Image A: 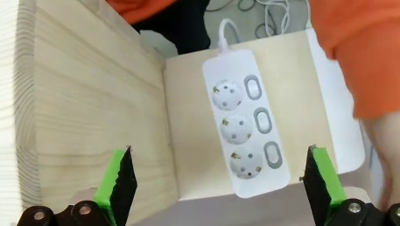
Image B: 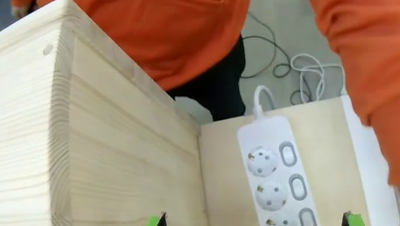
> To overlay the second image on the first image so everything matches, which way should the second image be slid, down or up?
Up.
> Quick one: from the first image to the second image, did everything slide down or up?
Down.
